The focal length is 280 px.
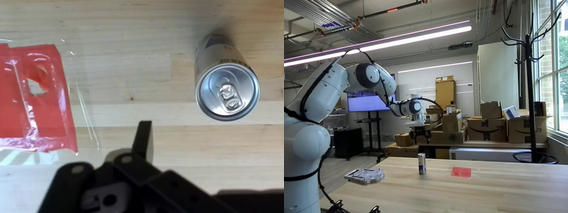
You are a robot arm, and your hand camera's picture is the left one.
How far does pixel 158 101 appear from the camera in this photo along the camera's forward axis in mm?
376

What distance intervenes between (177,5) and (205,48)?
0.078 m

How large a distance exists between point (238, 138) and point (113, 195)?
1.002 ft

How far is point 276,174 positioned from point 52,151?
335 mm

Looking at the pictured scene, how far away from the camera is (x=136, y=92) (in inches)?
14.79

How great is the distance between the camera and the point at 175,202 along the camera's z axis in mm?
82

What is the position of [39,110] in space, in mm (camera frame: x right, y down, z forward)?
(-141, 5, 410)

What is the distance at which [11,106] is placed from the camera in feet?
1.357

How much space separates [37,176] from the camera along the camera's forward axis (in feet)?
1.508

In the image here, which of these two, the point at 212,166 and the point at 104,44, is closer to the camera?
the point at 104,44

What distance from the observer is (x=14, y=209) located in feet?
1.626

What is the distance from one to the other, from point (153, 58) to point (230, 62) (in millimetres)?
158

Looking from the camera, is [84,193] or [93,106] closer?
[84,193]

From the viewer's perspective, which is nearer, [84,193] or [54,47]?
[84,193]

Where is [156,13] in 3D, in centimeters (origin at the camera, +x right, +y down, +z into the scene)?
(1.8, -11.2, 33.0)

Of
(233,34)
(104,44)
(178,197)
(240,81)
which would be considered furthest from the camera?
(104,44)

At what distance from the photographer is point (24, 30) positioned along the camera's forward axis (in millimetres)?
366

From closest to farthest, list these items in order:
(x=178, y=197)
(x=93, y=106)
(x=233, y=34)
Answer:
(x=178, y=197)
(x=233, y=34)
(x=93, y=106)

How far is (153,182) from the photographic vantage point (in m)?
0.093

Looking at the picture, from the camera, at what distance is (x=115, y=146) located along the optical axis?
16.33 inches

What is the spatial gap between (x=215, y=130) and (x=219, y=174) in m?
0.075

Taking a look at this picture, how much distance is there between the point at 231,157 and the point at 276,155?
0.210ft

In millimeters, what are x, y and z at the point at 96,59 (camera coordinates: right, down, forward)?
(-58, -61, 366)
